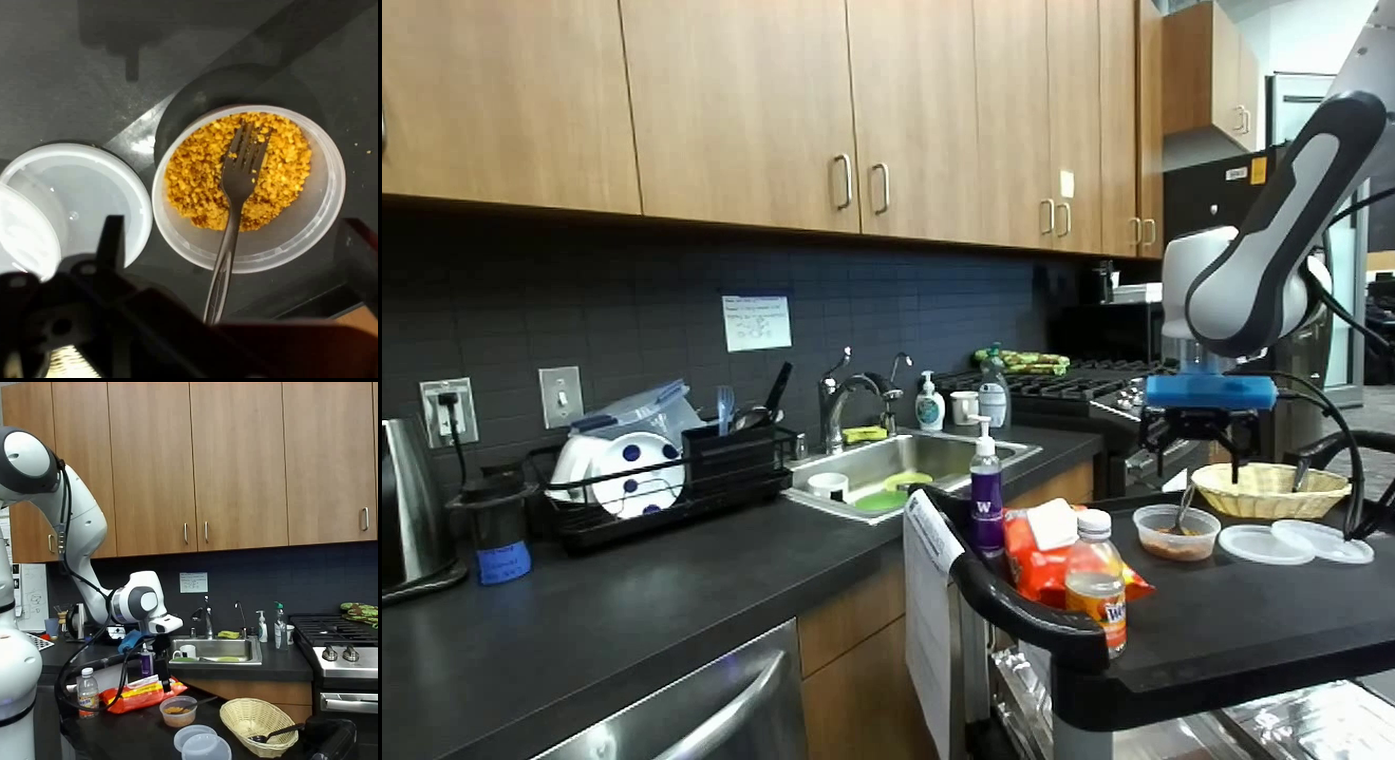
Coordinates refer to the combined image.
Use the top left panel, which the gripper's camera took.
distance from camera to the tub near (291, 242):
27.0 cm.
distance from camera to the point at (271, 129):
25.7 cm.
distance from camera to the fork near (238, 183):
26.5 cm.
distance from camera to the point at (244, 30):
23.7 cm.
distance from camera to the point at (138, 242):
29.9 cm.
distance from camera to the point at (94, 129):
25.9 cm.
